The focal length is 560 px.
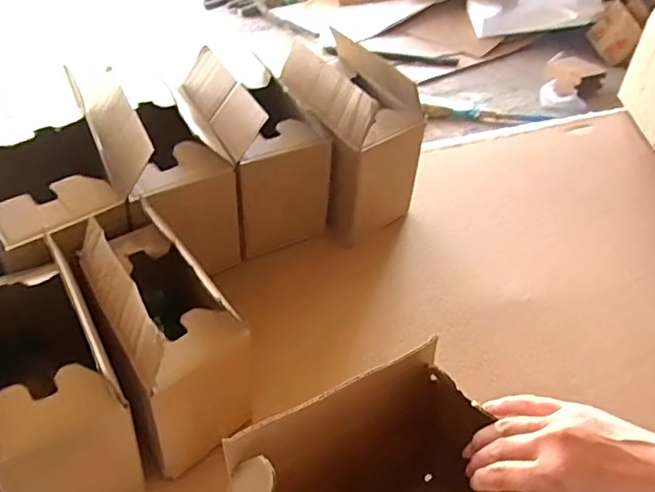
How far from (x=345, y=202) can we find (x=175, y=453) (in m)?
0.389

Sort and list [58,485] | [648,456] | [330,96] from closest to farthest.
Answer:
[648,456], [58,485], [330,96]

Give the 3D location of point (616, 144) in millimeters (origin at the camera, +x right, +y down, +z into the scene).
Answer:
(564, -198, 1100)

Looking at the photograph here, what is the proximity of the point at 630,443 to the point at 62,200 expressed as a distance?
0.550m

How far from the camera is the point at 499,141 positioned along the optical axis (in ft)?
3.496

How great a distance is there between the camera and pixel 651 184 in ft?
3.391

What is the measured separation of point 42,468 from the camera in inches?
17.27

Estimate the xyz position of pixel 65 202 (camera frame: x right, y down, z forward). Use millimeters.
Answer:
(-274, -45, 590)

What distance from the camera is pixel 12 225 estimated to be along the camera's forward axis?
1.799ft

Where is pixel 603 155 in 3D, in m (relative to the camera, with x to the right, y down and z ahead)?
(0.536, -0.175, 1.095)

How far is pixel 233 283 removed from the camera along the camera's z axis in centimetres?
74.1

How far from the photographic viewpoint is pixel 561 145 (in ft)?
3.603

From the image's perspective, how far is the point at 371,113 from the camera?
0.693m

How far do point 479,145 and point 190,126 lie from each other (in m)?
0.591

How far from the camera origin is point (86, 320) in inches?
17.53

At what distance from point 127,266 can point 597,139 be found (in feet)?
3.057

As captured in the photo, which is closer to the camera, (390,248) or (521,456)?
(521,456)

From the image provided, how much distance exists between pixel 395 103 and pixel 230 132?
0.849 ft

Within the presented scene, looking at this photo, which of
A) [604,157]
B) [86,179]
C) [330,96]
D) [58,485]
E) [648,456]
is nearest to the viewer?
[648,456]

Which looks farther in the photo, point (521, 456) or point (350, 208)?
point (350, 208)

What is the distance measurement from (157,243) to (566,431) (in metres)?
0.430

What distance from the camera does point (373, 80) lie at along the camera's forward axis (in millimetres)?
844

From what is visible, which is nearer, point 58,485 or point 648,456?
point 648,456
